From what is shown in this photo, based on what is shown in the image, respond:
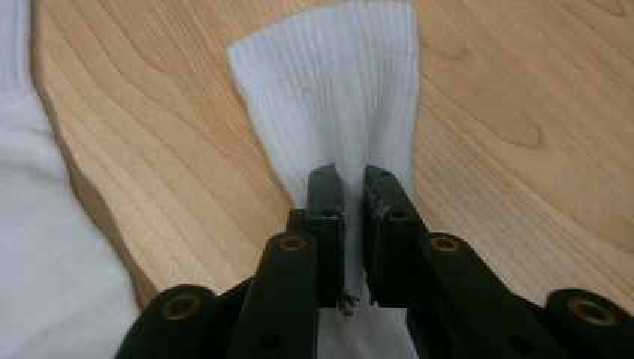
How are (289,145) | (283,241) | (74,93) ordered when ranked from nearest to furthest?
(283,241) < (289,145) < (74,93)

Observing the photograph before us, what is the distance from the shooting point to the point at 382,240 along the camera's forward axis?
0.249 ft

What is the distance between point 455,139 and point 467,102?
0.051ft

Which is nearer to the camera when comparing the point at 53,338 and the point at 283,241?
the point at 283,241

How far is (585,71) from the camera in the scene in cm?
12.3

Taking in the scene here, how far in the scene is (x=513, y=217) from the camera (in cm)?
11.3

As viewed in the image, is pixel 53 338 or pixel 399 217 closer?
pixel 399 217

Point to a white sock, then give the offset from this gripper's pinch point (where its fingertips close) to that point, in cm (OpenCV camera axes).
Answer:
[334, 90], offset (-0.3, -3.3, -1.4)

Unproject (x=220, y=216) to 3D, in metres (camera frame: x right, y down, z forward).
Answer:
(-0.033, 0.013, 0.113)

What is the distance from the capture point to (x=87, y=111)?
11.9 centimetres

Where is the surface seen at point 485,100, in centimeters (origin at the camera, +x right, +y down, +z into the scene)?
(6.3, -2.9, 12.1)

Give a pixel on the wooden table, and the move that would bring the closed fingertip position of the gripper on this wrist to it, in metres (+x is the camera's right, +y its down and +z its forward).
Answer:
(516, 112), offset (0.066, -0.031, 0.008)

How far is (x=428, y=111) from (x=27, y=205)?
0.142 meters

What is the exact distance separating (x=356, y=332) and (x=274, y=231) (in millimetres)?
42

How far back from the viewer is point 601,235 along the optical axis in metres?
0.113

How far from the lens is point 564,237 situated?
11.3cm

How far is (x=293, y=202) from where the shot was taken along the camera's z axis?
103mm

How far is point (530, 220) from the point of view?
0.113 metres
